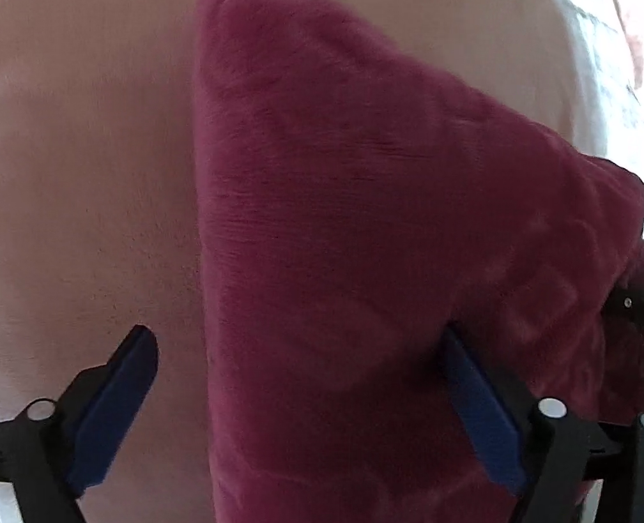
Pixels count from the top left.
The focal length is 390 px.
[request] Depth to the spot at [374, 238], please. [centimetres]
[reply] 10.5 centimetres
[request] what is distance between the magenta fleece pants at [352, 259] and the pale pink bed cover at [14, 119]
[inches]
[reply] 5.3 inches
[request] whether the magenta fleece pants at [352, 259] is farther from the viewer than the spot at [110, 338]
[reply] nope
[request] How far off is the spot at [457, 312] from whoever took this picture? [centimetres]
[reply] 11.8 centimetres
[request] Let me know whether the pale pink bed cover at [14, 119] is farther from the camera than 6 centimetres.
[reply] yep
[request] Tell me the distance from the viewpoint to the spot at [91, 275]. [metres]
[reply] 0.124 metres
